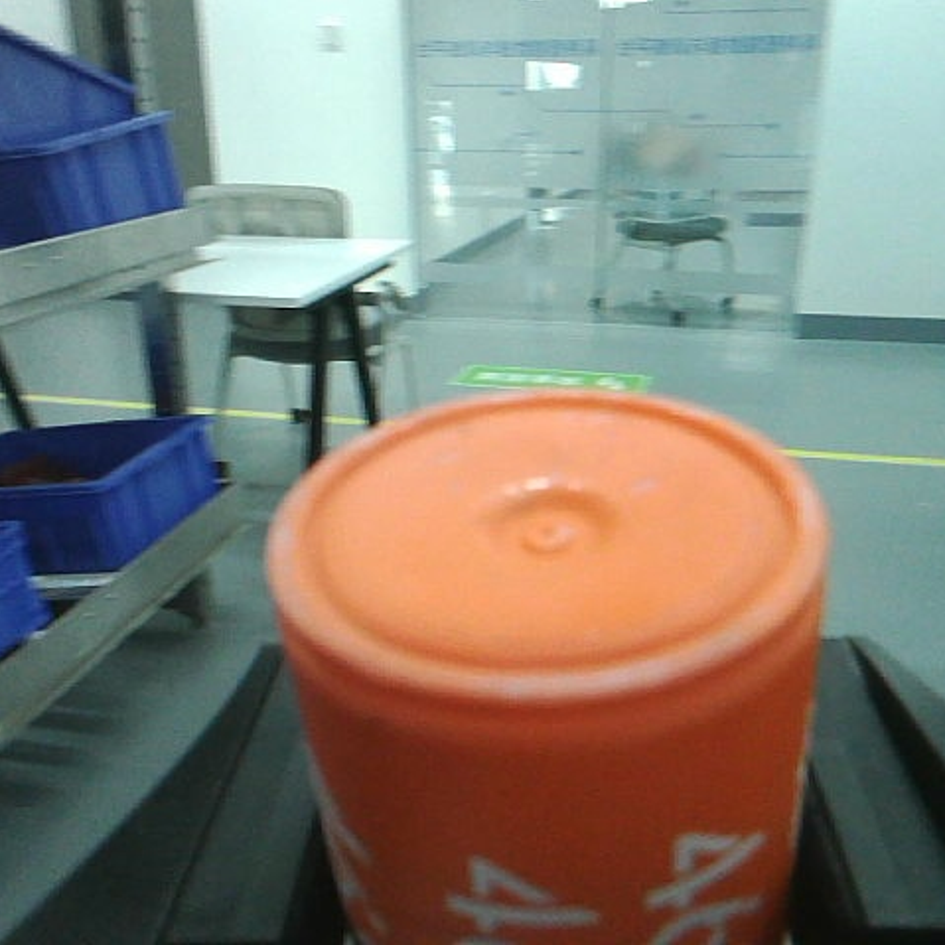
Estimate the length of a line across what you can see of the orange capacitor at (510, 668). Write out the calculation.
Real size ≈ 4.1 cm
Edges: (292, 668), (813, 668)
Apparent size = 813 − 292 = 521 px
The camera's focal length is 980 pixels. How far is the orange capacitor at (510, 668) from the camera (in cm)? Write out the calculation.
Distance = focal length × real size ÷ apparent size = 980 × 4.1 ÷ 521 = 7.7 cm
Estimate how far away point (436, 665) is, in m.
0.07
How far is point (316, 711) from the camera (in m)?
0.08
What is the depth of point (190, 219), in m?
1.75
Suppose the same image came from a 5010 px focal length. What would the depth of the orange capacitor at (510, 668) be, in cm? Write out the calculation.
Distance = focal length × real size ÷ apparent size = 5010 × 4.1 ÷ 521 = 39.4 cm
